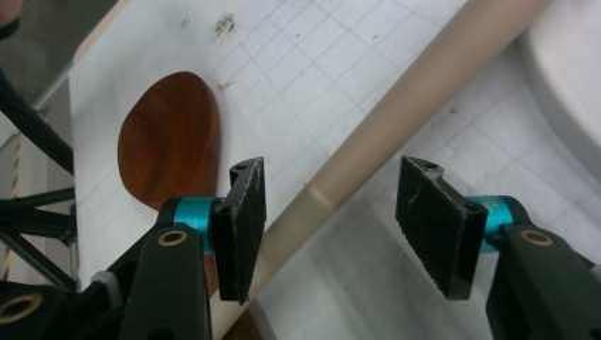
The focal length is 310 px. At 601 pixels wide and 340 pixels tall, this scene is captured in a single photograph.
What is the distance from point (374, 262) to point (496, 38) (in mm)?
77

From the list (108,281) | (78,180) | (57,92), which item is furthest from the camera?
(57,92)

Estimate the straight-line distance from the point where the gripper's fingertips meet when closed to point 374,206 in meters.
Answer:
0.021

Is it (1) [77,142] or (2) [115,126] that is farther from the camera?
(1) [77,142]

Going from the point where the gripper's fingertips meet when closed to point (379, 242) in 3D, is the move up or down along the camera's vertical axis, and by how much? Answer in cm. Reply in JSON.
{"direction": "down", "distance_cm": 2.0}

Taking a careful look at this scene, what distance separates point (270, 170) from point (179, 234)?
0.083 metres

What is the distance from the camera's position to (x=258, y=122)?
0.534ft

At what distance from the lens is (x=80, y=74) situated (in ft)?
1.049

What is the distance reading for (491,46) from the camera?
7.7 cm

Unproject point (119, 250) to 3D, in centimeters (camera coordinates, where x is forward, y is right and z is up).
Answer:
(18.2, -10.8, -4.8)

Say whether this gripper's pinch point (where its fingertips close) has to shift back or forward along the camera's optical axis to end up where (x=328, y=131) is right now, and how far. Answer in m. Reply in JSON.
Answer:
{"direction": "forward", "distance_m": 0.027}

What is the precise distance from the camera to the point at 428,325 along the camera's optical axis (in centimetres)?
9.5

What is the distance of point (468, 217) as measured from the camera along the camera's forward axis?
0.201ft

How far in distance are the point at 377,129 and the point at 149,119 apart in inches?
6.48

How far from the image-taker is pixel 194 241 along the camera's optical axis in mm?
63

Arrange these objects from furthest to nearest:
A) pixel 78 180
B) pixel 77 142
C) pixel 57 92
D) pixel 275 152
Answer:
pixel 57 92 → pixel 77 142 → pixel 78 180 → pixel 275 152

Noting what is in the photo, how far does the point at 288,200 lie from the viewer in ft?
0.446

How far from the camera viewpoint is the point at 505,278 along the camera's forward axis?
0.205 ft

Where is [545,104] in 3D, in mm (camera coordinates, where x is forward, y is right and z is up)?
(97, 78, 21)

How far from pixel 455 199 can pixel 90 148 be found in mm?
274

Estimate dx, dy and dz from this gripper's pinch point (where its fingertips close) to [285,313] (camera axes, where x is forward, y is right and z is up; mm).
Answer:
(6, -15, -49)

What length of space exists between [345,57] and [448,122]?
6.1 centimetres

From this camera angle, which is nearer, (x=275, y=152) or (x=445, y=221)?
(x=445, y=221)

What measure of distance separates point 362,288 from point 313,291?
19 millimetres

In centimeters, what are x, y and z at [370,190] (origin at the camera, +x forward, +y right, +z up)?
(11.9, 2.7, -0.8)

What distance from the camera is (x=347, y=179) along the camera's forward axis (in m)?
0.084

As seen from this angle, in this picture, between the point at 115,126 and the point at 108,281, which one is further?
the point at 115,126
